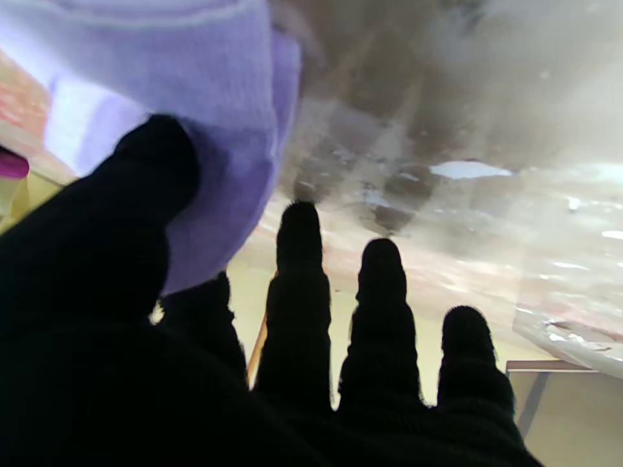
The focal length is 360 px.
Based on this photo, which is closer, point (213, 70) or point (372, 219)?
point (213, 70)

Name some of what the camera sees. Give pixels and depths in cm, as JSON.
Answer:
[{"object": "sock", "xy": [176, 71], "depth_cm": 8.3}]

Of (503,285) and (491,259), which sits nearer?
(491,259)

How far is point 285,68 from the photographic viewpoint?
7.8cm

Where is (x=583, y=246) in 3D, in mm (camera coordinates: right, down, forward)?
(87, 4, 120)

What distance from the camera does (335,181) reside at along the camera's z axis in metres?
0.13

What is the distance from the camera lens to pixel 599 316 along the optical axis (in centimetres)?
19.2

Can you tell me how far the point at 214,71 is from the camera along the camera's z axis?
80mm

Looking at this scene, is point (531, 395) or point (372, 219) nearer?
point (372, 219)

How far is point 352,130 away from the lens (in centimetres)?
9.7

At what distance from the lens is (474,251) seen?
0.527 ft

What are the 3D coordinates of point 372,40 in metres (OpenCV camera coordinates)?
(0.011, -0.035, 0.066)

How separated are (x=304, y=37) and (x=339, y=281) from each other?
30.9 cm

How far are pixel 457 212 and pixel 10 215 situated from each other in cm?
43.7

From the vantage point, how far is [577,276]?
14.8 centimetres

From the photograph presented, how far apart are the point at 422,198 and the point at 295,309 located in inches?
2.26

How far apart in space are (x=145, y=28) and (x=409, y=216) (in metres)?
0.11

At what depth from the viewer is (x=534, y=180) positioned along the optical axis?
94 mm
